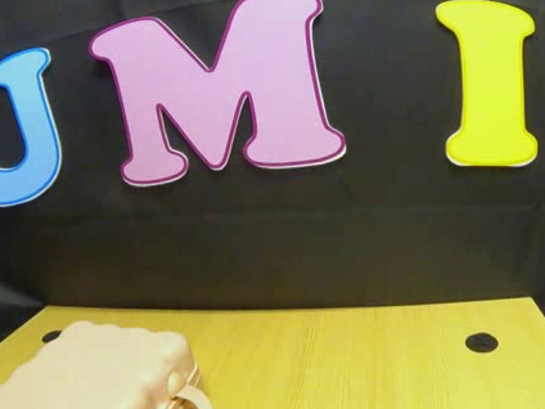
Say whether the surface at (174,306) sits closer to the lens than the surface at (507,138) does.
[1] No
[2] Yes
[1] No

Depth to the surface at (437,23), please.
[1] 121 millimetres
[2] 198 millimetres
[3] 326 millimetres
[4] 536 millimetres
[4] 536 millimetres

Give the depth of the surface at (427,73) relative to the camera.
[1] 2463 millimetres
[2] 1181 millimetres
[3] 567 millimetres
[3] 567 millimetres

